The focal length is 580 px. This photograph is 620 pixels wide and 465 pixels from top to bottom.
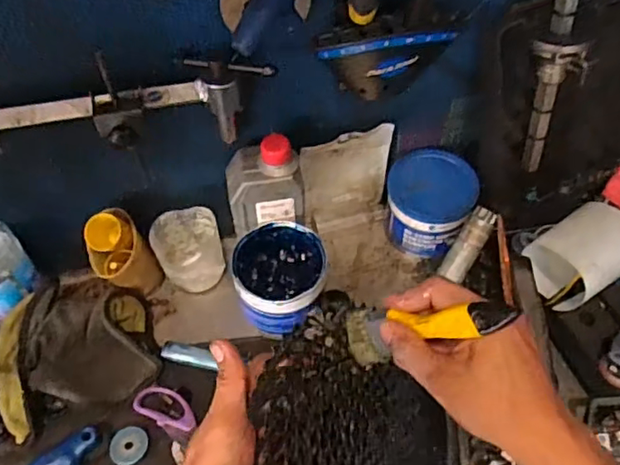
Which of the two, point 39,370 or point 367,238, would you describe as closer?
point 39,370

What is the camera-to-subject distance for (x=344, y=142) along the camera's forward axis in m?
0.635

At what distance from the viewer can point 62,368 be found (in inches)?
24.98

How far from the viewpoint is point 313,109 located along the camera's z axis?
60.5 cm

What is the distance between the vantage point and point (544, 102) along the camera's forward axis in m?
0.586

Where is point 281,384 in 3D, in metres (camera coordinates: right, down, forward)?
(-0.021, 0.114, 0.435)

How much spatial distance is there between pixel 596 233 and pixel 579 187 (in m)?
0.129

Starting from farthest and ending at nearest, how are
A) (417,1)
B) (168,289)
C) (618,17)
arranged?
1. (168,289)
2. (618,17)
3. (417,1)

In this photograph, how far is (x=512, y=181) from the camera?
69.4 centimetres

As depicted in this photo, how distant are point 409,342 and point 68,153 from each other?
15.40 inches

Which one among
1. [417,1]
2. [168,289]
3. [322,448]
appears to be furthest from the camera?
[168,289]

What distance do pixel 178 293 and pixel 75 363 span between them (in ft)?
0.456

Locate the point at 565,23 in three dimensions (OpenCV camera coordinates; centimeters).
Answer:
(23.7, -19.3, 52.7)

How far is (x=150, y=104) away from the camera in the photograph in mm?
532

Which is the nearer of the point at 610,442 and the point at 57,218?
the point at 610,442

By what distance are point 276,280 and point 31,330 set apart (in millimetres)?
269

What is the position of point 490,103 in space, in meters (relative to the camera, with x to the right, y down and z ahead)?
(0.194, -0.139, 0.613)

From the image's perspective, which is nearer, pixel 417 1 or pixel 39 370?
pixel 417 1

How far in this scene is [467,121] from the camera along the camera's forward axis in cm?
66.5

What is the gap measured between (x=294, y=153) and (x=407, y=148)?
165mm

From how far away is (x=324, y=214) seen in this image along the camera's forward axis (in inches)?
30.26

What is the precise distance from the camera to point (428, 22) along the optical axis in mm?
502

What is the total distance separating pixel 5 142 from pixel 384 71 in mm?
359
